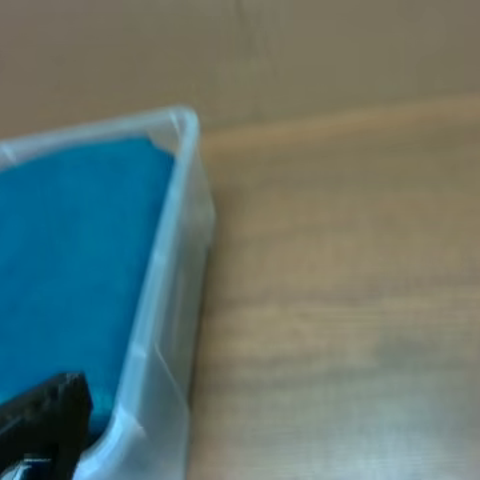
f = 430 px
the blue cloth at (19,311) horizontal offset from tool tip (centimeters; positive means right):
-21.3
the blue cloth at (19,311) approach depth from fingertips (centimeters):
20.9
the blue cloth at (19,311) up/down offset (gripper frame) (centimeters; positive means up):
-12.1
